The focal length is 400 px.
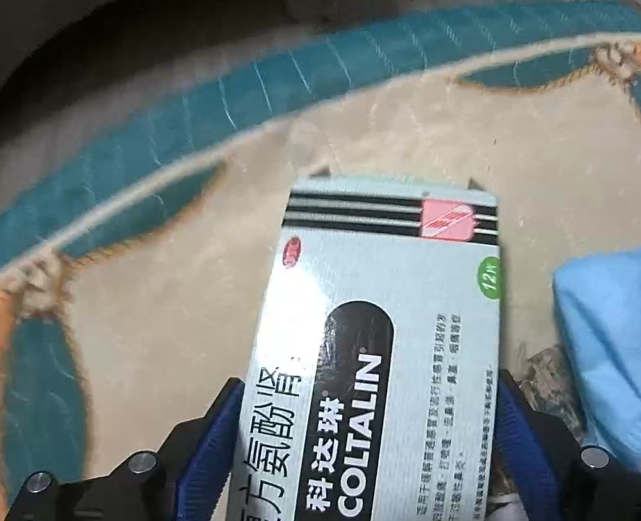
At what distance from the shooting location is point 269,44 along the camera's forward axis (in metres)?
0.54

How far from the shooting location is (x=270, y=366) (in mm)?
108

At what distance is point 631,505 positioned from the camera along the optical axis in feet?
0.15

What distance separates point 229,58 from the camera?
536 millimetres

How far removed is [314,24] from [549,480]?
2.096 ft

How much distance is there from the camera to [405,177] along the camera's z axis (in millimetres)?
161

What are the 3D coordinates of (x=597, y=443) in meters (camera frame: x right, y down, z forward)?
(0.087, 0.059, 0.093)

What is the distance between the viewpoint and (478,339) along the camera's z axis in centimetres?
10.1

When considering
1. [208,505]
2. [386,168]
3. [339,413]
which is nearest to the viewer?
[208,505]

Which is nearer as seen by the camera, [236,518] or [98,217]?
[236,518]

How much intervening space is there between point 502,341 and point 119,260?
16.7 centimetres

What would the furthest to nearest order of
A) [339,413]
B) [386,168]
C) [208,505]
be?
[386,168]
[339,413]
[208,505]

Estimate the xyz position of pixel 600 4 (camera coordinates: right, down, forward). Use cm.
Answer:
(19.5, -19.5, 18.8)

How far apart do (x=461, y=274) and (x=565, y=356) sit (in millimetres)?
61

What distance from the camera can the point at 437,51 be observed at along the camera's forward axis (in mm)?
174

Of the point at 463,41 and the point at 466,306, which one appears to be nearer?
the point at 466,306

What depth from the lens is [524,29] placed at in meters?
0.17

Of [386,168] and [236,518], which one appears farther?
[386,168]

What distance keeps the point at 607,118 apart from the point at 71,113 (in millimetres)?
742

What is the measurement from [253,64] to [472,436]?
19.5cm

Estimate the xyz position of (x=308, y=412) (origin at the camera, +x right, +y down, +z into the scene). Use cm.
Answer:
(-0.4, 4.0, 9.9)

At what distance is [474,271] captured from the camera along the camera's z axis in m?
0.11

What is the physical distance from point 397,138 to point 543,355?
11.0cm
